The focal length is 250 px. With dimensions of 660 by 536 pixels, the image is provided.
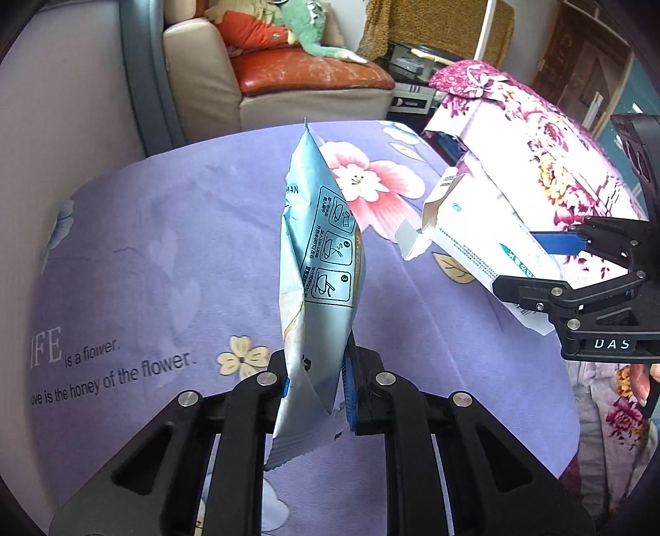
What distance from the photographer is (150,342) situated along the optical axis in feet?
0.56

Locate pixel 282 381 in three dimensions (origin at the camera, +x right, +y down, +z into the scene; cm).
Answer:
(-1.3, 3.7, 7.6)

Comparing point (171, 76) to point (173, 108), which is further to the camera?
point (173, 108)

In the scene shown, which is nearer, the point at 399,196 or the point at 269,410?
the point at 269,410

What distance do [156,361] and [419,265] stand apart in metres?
0.25

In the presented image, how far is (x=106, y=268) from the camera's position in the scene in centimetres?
19.4

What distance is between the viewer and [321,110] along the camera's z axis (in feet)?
2.81

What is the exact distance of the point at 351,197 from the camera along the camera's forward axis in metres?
0.27

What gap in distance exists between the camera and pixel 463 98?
1.748ft

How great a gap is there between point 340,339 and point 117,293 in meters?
0.23

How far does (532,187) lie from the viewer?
0.43 metres

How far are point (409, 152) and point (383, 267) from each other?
0.689ft

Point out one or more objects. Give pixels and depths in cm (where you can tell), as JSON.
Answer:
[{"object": "purple tablecloth", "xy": [165, 255], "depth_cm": 21.0}, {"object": "light-blue snack wrapper", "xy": [320, 263], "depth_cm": 9.4}, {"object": "beige armchair", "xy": [215, 78], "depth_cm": 60.0}, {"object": "worn orange-red seat cushion", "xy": [305, 75], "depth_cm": 71.9}, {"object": "green plush toy", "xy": [313, 28]}]

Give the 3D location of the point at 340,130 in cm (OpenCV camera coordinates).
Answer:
(2.6, -20.6, 34.0)

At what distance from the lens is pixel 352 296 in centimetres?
9.8

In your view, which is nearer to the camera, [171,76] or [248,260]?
[248,260]

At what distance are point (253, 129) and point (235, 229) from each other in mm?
793

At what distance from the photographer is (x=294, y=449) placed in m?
0.07
